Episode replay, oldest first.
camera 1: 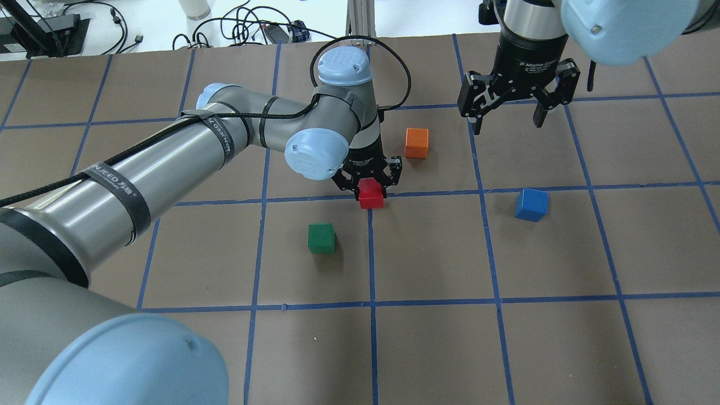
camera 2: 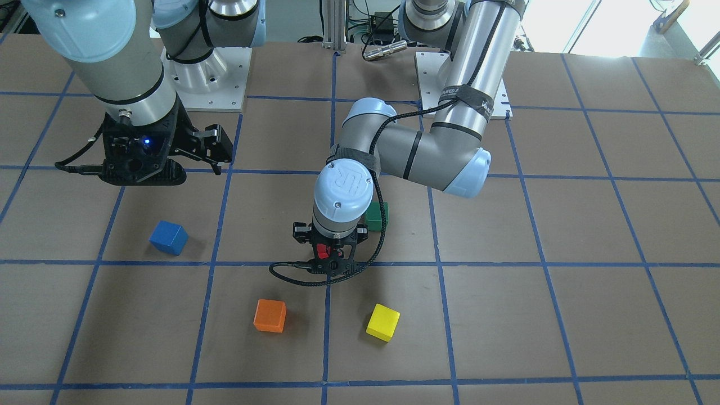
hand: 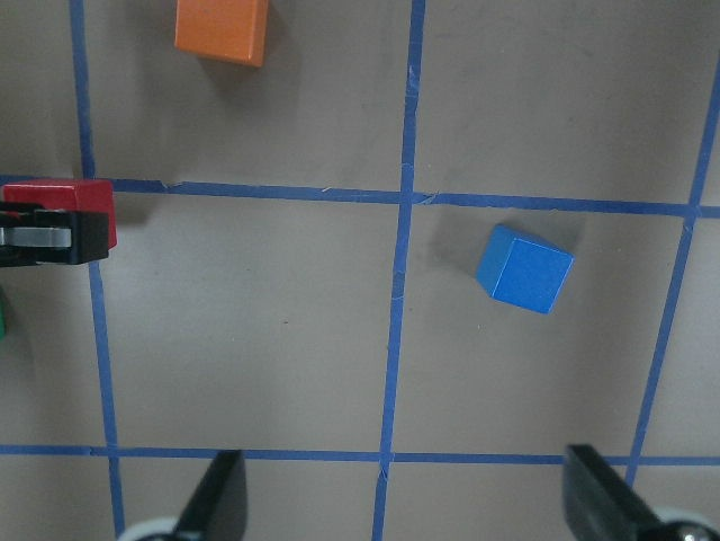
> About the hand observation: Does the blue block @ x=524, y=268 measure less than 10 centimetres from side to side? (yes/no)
Yes
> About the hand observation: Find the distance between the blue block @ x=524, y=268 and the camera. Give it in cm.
It's roughly 38.2 centimetres from the lens.
